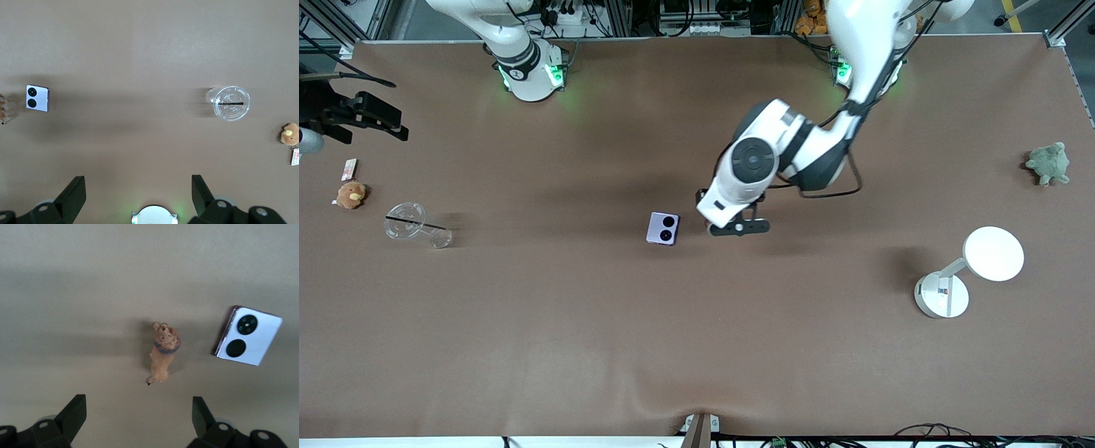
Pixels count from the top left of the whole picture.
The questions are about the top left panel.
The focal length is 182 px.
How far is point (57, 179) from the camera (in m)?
0.721
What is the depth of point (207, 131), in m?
0.650
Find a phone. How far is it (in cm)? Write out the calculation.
Position in the image: (37, 98)
Edges: (37, 110), (38, 86)
Size in the image = √((38 − 37)² + (110 − 86)²) = 24 px
Physical size ≈ 8.7 cm
Distance from the camera = focal length × physical size / size in the image = 182 × 8.7 / 24 = 66.0 cm
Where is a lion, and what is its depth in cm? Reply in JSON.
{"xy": [1, 111], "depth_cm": 63.9}
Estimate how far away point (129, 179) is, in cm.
70.7
